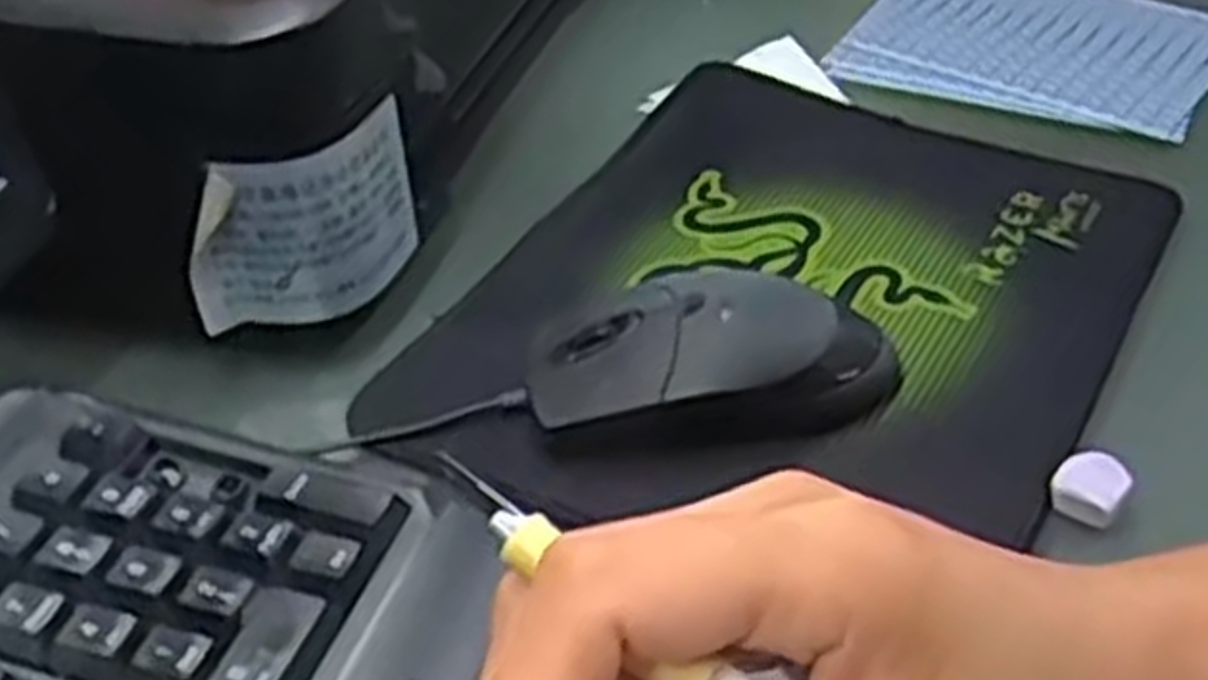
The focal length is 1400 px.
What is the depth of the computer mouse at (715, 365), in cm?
42.7
